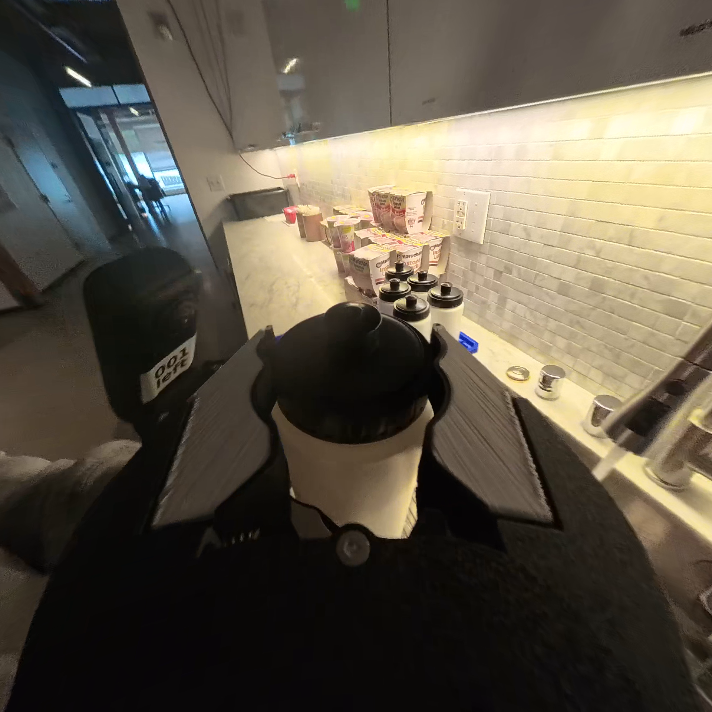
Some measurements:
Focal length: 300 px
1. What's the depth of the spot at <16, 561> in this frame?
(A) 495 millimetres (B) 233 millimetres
(B) 233 millimetres
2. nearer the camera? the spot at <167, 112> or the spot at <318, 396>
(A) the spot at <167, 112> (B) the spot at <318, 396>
(B) the spot at <318, 396>
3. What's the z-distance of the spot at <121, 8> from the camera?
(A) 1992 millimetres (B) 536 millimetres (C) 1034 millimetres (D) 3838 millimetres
(A) 1992 millimetres
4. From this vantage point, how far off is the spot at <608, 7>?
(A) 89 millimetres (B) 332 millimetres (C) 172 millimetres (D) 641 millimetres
(C) 172 millimetres
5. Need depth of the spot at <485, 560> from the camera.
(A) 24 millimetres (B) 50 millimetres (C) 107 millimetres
(B) 50 millimetres
